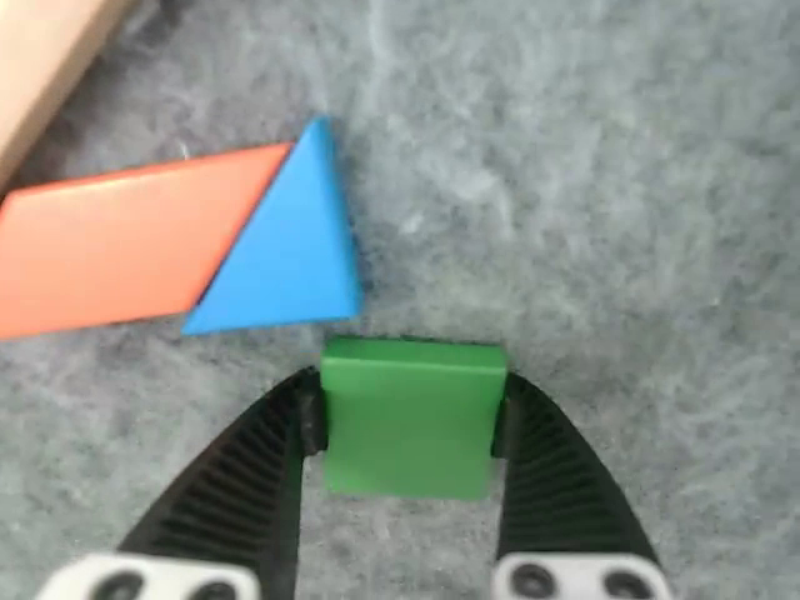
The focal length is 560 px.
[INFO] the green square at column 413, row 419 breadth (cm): 3
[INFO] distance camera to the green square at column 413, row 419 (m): 0.11
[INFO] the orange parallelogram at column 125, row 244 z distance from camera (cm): 10
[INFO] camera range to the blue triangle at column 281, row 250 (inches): 4
